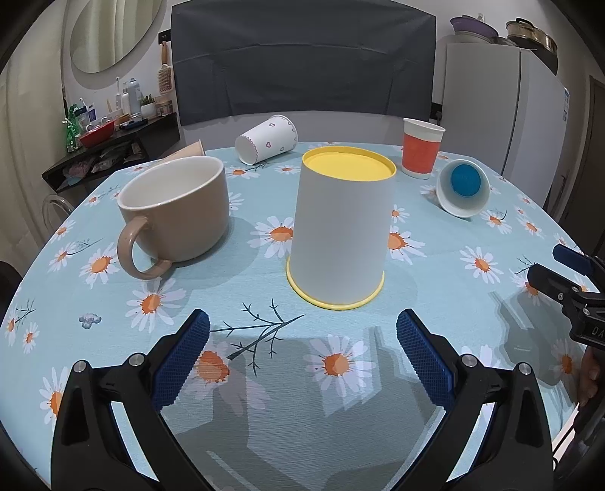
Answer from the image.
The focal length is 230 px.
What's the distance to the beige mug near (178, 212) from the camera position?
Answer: About 141 mm.
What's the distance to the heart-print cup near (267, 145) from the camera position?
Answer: About 341 mm.
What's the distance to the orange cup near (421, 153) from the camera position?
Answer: About 307 mm.
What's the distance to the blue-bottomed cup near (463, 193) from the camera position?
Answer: About 294 mm.
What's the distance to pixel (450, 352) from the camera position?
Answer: About 68 mm.
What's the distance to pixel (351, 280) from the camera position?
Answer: About 140 mm.
